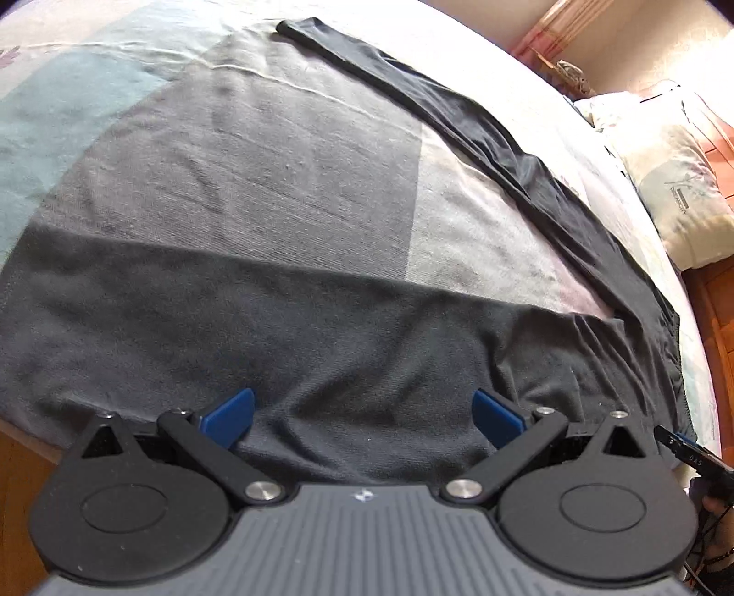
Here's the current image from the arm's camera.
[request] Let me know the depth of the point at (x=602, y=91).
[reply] 59.7 in
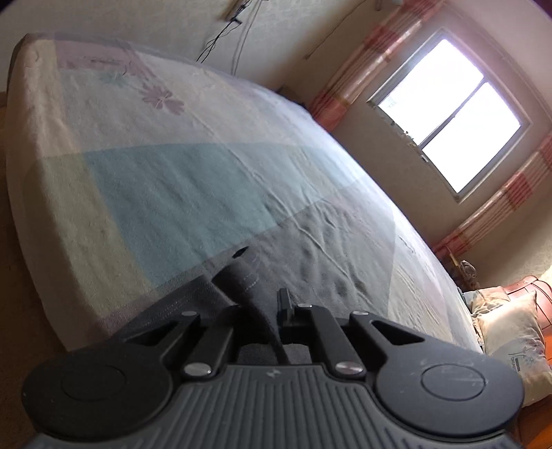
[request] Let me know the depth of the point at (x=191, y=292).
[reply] 8.0 in
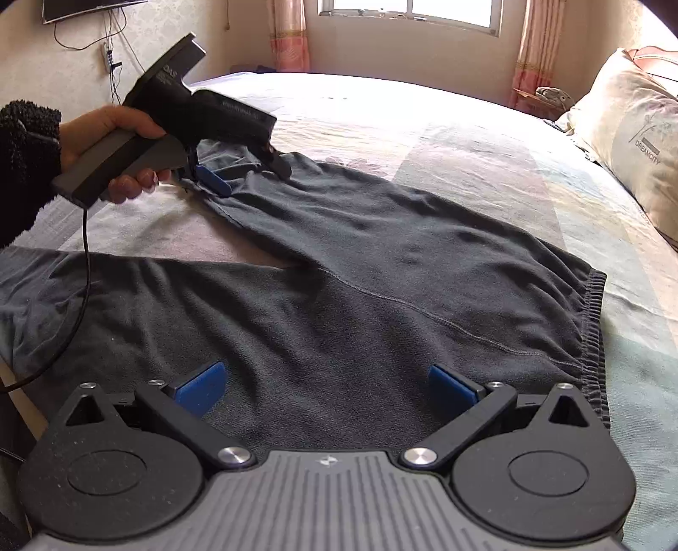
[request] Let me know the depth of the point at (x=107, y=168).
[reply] 8.3 in
